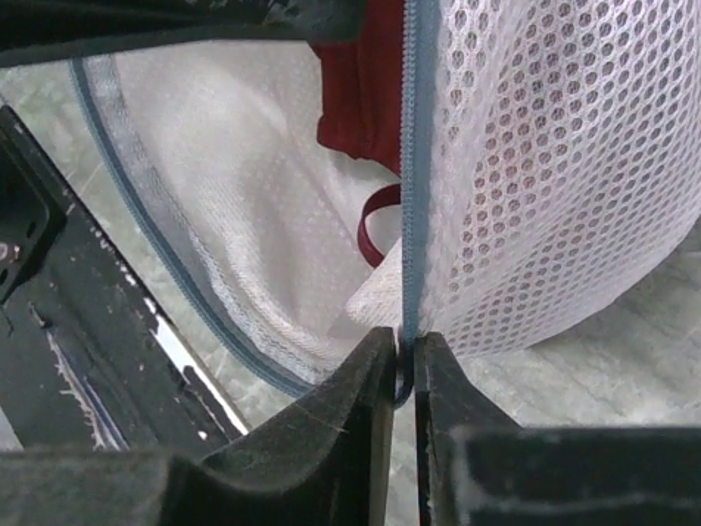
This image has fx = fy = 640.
What is the depth value of pixel (289, 12)? Tell me briefly.
119 mm, roughly.

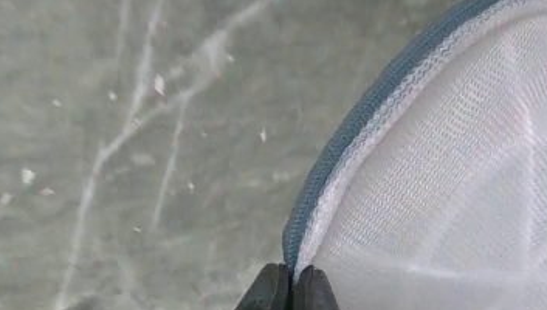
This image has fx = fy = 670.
What is the depth value of pixel (262, 96)? Tell me briefly.
294 mm, roughly.

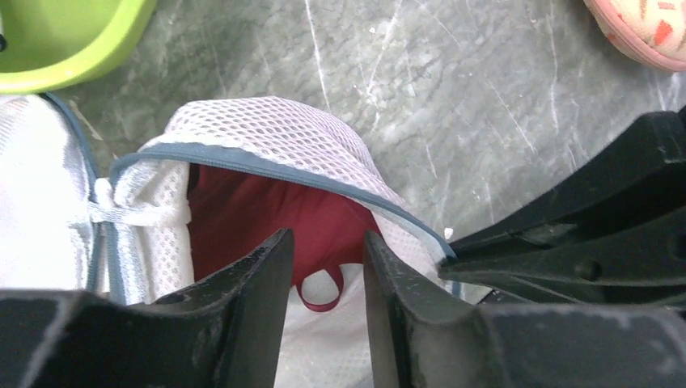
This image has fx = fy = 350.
What is the depth value of pixel (136, 168)? Tell me briefly.
129 mm, roughly.

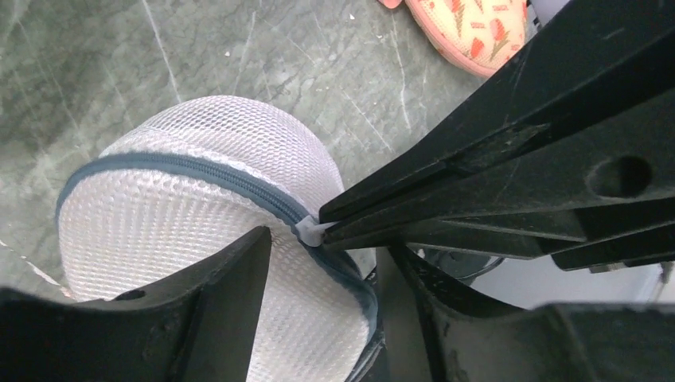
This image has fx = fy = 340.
What is the depth value of pixel (571, 50)? Tell me briefly.
71 mm, roughly.

